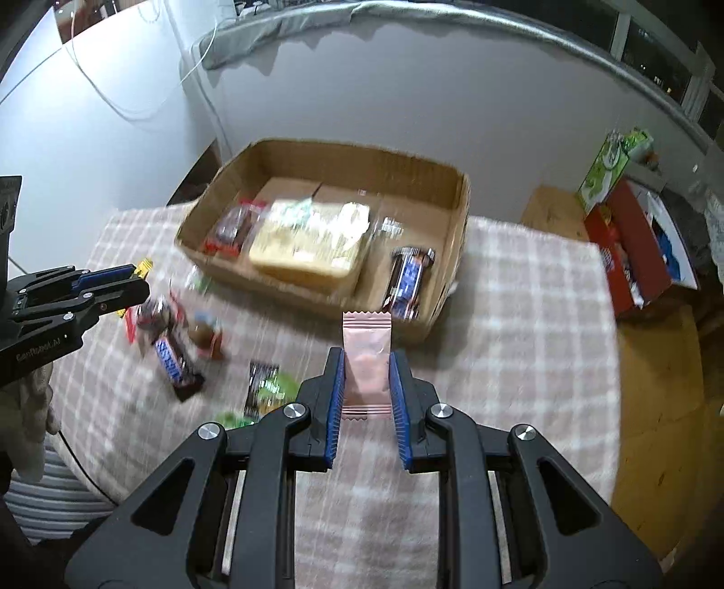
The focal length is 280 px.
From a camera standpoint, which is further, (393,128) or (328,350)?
(393,128)

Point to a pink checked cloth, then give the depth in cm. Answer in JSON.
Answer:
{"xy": [521, 317], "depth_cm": 23.5}

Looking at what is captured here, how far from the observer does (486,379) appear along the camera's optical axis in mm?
213

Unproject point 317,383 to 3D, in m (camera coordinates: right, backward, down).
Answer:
(-0.016, -0.095, 0.035)

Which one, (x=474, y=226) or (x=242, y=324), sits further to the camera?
(x=474, y=226)

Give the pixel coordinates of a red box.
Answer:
(625,254)

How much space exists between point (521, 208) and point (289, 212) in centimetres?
77.9

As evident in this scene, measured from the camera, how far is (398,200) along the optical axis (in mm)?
300

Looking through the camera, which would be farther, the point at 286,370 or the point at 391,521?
the point at 286,370

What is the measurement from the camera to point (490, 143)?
0.593 meters

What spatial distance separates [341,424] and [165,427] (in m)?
0.183

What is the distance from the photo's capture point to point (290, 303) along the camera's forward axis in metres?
0.238

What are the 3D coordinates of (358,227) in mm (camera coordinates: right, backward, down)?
(-5, -243, -52)

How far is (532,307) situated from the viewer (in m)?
0.239

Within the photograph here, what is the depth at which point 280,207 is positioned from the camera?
266 millimetres

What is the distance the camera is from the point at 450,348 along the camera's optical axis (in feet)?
0.753

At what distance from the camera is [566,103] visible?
0.418 metres

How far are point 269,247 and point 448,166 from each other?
18.8 cm

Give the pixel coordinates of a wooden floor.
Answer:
(656, 408)

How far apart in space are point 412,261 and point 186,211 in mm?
326
